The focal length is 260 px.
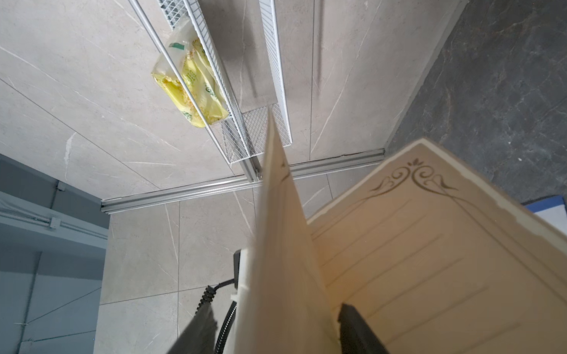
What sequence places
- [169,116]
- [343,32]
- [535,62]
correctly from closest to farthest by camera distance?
[535,62] < [343,32] < [169,116]

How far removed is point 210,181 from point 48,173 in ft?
1.339

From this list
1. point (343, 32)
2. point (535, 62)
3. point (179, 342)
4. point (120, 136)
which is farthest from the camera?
point (120, 136)

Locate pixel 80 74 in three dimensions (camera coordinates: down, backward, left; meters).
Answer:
(-0.158, -0.414, 0.335)

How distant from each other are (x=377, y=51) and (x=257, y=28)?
0.736 ft

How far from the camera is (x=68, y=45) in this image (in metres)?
0.369

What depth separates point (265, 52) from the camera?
0.437 metres

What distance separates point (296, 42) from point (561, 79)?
336 millimetres

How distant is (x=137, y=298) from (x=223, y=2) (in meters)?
0.757

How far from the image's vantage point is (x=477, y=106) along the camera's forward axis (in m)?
0.390

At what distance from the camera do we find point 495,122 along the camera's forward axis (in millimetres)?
362

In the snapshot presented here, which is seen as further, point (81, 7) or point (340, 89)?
point (340, 89)

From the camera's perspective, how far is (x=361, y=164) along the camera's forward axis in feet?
2.687

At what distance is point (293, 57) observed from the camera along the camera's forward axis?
45.6cm

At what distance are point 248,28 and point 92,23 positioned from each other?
21.6 centimetres

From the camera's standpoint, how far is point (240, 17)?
37.6cm

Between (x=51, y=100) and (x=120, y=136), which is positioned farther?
(x=120, y=136)

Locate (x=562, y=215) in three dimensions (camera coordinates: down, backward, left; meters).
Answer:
(0.040, -0.294, -0.315)

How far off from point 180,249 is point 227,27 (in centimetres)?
62.2

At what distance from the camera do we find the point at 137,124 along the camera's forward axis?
537mm

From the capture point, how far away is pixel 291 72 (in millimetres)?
486

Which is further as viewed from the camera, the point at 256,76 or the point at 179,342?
the point at 256,76

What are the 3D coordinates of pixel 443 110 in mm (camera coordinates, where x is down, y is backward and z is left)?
(-113, -465, -290)
